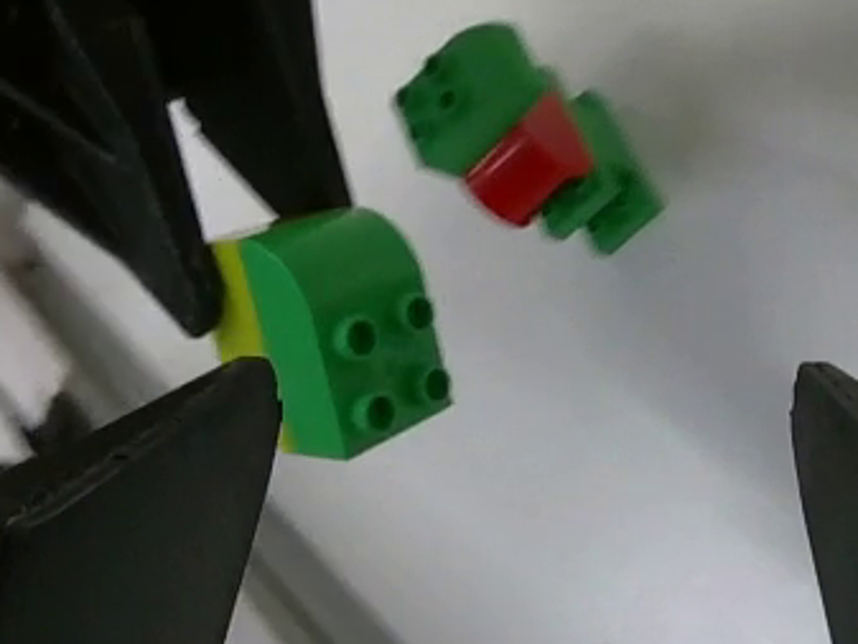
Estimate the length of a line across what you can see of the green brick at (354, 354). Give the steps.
True size ≈ 5.0 cm
Opposite edges: (319, 215), (377, 445)
Size in pixels = √((377 − 319)² + (445 − 215)²) = 237 px
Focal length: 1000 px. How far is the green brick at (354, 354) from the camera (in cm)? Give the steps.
Distance from the camera = focal length × true size ÷ size in pixels = 1000 × 5.0 ÷ 237 = 21.1 cm
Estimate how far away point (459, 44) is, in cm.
33.4
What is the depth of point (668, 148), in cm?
38.9
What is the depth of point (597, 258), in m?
0.40
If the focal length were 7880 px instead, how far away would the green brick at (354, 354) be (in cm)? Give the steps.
Distance from the camera = focal length × true size ÷ size in pixels = 7880 × 5.0 ÷ 237 = 166.2 cm
